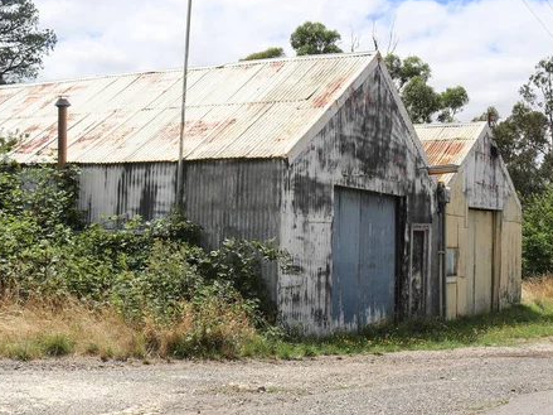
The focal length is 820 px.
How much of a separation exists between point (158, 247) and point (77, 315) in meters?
2.05

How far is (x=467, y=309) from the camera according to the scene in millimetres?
20719

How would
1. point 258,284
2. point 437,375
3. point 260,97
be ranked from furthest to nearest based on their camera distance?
point 260,97 → point 258,284 → point 437,375

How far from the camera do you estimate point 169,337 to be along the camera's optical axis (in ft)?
35.8

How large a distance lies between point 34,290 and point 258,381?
4231 millimetres

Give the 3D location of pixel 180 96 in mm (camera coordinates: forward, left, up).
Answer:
(17179, 2004, 2322)

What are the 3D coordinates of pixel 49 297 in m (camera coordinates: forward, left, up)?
(11.79, 3.24, -1.28)

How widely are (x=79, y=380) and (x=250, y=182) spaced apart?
215 inches

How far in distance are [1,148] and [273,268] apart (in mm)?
7056

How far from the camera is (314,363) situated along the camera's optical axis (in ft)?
37.4

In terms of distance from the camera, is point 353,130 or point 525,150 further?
point 525,150

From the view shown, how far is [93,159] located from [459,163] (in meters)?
9.15

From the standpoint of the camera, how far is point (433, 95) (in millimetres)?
41446

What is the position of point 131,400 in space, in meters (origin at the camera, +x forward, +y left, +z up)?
(7.82, 1.37, -1.82)

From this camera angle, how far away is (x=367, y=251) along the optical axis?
15.9m

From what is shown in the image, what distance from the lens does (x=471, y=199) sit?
68.4 ft

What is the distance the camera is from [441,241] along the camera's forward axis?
18694mm

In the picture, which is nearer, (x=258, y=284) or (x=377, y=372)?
(x=377, y=372)

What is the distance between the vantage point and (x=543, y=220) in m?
29.9

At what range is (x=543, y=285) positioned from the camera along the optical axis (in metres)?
28.0

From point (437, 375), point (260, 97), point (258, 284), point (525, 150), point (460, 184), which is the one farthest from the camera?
point (525, 150)

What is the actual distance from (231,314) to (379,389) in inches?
129
